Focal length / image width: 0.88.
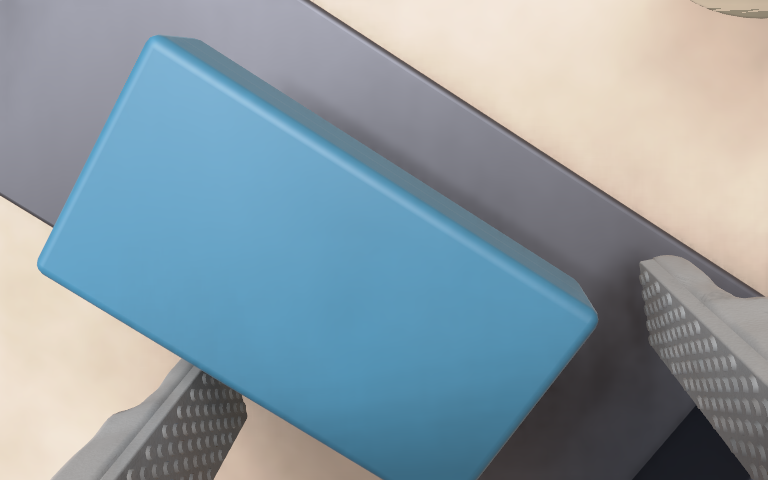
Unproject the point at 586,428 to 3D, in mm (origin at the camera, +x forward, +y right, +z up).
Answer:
(211, 63, -58)

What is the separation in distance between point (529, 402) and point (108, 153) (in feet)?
0.34

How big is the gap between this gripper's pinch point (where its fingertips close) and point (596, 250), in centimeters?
5.6

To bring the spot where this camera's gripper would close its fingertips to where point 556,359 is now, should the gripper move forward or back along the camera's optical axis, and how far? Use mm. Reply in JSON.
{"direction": "back", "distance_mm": 39}

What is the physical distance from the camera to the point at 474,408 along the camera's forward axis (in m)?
0.15

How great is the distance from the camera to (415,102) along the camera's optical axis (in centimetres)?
19.1

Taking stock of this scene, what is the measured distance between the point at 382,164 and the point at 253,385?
0.06 metres

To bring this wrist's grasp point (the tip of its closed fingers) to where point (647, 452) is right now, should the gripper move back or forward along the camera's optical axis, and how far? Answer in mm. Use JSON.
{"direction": "forward", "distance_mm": 29}

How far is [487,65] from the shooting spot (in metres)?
0.19

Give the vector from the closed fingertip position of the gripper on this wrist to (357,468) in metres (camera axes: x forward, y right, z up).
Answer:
(0.041, -0.022, -0.047)

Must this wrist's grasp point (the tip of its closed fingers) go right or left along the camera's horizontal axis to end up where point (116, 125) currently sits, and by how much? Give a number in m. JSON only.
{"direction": "left", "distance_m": 0.068}

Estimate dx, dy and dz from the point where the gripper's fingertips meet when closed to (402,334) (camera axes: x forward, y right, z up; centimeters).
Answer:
(-3.7, -0.9, 0.7)

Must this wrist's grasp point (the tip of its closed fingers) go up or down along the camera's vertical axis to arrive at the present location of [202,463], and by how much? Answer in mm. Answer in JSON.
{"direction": "down", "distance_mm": 25}

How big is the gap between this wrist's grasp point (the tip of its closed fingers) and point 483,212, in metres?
0.04

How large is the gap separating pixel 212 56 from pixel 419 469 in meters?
0.10

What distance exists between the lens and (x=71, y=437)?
23.0 cm

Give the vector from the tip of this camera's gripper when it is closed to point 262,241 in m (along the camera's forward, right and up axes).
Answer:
(-0.040, -0.039, 0.027)

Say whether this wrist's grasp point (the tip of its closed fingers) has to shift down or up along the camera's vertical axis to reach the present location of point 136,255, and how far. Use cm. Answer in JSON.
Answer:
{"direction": "up", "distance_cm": 2.4}

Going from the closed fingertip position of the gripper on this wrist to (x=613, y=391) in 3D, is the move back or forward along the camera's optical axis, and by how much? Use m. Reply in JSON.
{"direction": "forward", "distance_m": 0.025}

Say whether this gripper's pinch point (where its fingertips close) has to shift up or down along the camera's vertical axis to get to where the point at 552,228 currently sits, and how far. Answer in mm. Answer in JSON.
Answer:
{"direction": "up", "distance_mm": 31}
